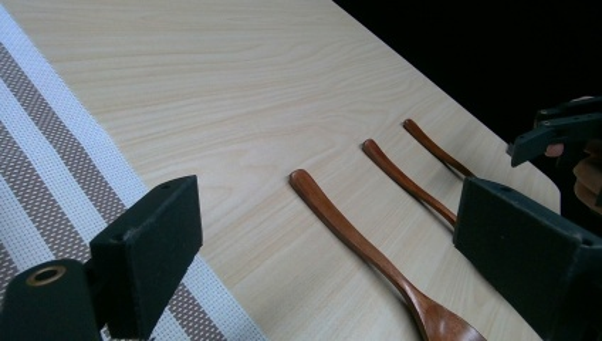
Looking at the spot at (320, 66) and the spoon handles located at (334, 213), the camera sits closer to the spoon handles located at (334, 213).
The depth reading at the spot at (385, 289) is 19.1 centimeters.
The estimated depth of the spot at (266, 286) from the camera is 15.8 centimeters.
